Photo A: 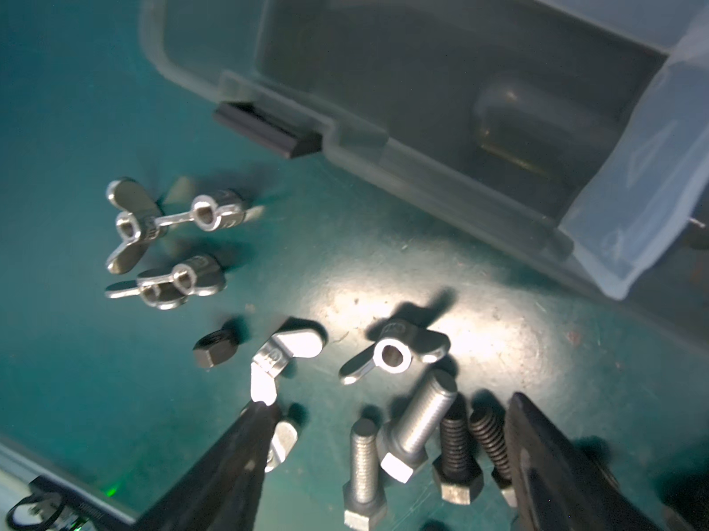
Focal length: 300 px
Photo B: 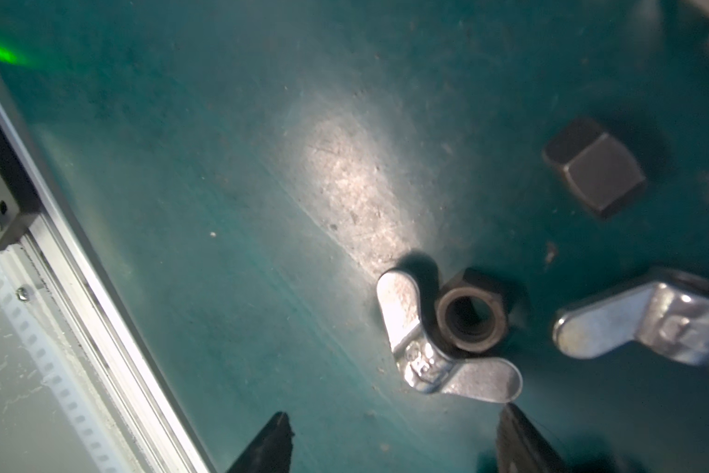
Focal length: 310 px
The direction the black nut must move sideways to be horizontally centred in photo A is right.
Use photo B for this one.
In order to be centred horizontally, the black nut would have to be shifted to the left.
